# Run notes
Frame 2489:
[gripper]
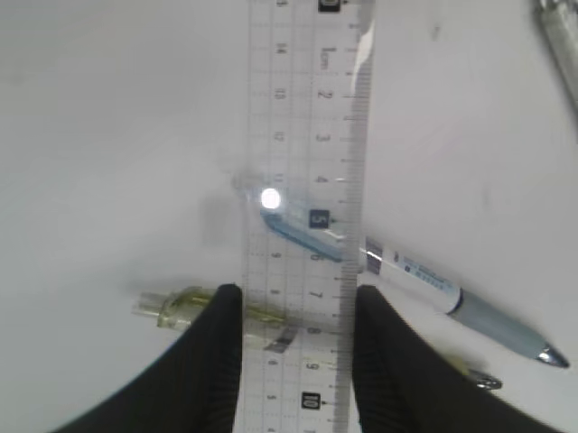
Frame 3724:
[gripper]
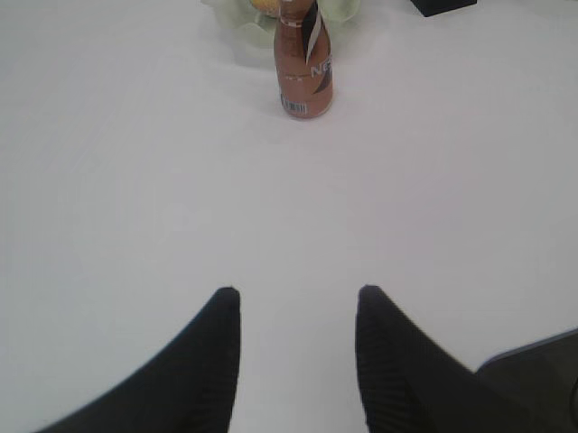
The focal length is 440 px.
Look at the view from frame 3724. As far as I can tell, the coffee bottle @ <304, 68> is 43cm from the camera.
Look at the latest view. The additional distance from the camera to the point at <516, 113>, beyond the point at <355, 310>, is 10cm.
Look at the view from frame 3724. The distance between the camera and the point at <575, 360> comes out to 32cm.
